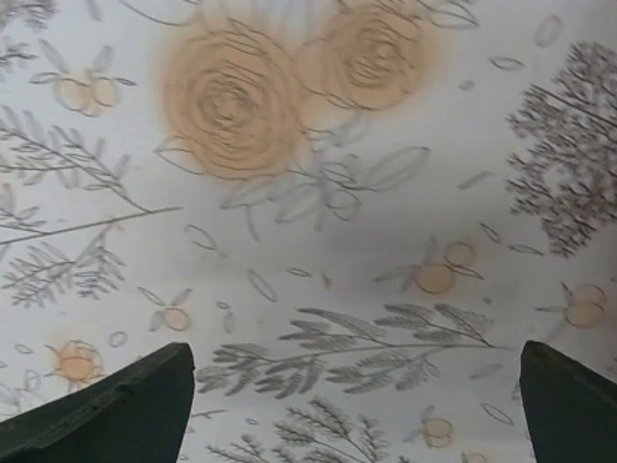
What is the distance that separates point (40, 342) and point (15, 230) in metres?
0.045

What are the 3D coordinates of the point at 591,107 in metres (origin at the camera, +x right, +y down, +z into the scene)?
(0.074, -0.033, 0.148)

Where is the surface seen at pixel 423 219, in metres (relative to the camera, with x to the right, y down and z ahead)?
(0.034, -0.003, 0.170)

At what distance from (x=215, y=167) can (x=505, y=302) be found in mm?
97

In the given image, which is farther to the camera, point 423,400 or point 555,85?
point 423,400

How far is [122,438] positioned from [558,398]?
0.284 ft

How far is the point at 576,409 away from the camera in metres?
0.105

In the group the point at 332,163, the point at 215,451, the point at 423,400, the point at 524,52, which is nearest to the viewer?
the point at 524,52

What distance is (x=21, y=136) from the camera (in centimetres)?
18.6

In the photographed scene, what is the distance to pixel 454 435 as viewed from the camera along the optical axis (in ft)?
0.651

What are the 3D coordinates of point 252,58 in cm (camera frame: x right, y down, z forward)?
(-1.5, -4.6, 16.2)

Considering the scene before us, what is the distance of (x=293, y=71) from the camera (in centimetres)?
16.1

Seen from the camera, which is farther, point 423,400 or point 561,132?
point 423,400

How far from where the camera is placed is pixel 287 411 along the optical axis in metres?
0.209

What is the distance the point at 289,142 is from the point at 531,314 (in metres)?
0.090

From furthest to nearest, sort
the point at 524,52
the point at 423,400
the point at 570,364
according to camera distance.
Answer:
the point at 423,400 → the point at 524,52 → the point at 570,364

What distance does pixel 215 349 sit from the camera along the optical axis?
0.204m

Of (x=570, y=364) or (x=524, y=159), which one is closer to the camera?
(x=570, y=364)

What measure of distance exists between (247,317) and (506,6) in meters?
0.120

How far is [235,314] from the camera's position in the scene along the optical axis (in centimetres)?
19.6

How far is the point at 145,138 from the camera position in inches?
7.00

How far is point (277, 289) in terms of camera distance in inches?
7.44
